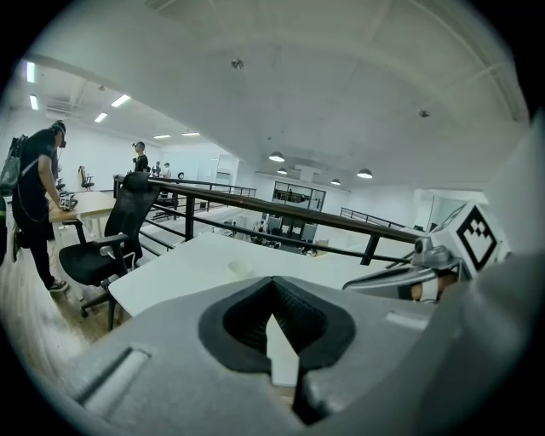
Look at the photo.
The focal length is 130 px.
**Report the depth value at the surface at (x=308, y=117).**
About 3.17 metres from the camera.

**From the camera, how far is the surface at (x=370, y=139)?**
Close to 3.30 metres.

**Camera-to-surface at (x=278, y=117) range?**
The camera is 3.40 metres from the surface at (x=278, y=117).

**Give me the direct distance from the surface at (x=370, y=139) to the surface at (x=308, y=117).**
That's roughly 2.26 metres.

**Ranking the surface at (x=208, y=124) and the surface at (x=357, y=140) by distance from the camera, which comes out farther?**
The surface at (x=357, y=140) is further away.

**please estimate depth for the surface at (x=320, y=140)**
4.26 metres from the camera.

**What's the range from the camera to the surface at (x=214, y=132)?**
Somewhere near 2.83 metres.

